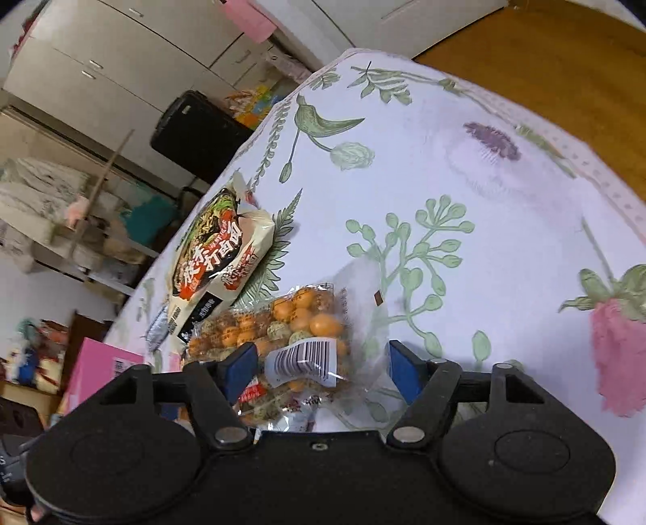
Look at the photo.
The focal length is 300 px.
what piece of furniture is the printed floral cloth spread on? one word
table
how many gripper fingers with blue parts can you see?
two
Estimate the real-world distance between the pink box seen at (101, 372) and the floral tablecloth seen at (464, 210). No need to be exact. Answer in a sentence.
The 3D distance between the pink box seen at (101, 372) and the floral tablecloth seen at (464, 210) comes to 48 centimeters.
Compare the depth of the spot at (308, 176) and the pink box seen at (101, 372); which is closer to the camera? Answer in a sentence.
Out of the spot at (308, 176) and the pink box seen at (101, 372), closest to the camera is the spot at (308, 176).
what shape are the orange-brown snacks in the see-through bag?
They are small and roughly round, like little balls.
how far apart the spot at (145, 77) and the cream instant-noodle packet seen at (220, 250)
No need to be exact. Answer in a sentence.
Going straight from the spot at (145, 77) to the cream instant-noodle packet seen at (220, 250) covers 166 centimeters.
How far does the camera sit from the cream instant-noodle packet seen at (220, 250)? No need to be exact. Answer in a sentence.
The scene depth at the cream instant-noodle packet seen at (220, 250) is 26 centimeters.
